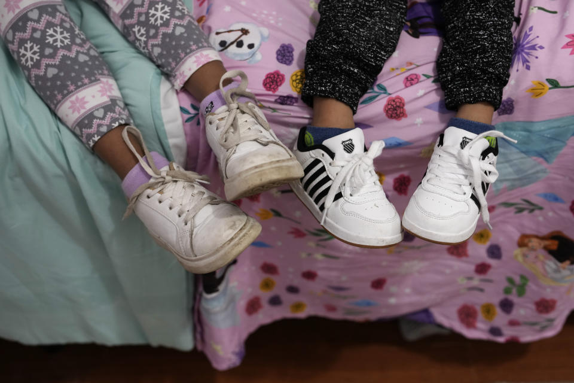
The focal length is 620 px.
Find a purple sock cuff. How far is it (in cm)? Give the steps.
Pixel: (217, 100)
Edges: (199, 108), (238, 84)
Size in pixels = sqrt((238 - 199)^2 + (108 - 84)^2) = 46 px
Actual size: about 4.9 cm
Depth = focal length * actual size / size in pixels = 620 * 4.9 / 46 = 66.0 cm
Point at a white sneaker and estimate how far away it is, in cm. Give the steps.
Pixel: (189, 216)
Edges: (122, 134), (234, 257)
Size in pixels = sqrt((234 - 122)^2 + (257 - 134)^2) = 166 px
Actual size: about 16.9 cm
Depth = focal length * actual size / size in pixels = 620 * 16.9 / 166 = 63.1 cm
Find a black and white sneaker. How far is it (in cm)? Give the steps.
Pixel: (347, 190)
Edges: (304, 127), (384, 246)
Size in pixels = sqrt((384 - 304)^2 + (246 - 127)^2) = 143 px
Actual size: about 14.7 cm
Depth = focal length * actual size / size in pixels = 620 * 14.7 / 143 = 63.7 cm
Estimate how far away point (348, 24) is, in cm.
68.0
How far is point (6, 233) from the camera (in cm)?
73.3
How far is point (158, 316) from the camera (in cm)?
83.8
